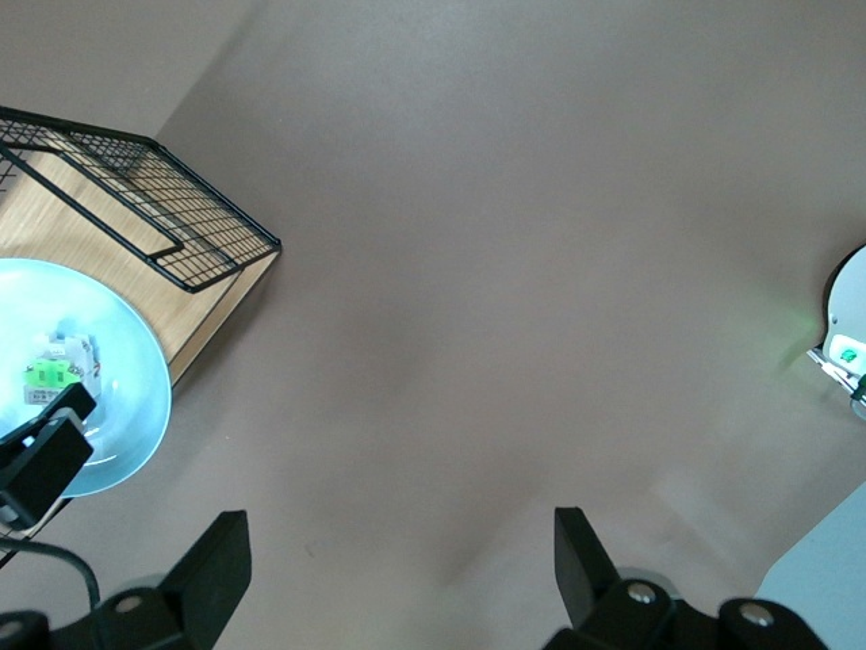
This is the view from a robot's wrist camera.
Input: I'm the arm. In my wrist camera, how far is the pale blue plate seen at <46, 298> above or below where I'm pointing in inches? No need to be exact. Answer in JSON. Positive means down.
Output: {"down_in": -2}
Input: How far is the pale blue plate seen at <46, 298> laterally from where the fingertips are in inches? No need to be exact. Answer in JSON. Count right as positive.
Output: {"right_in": -11}
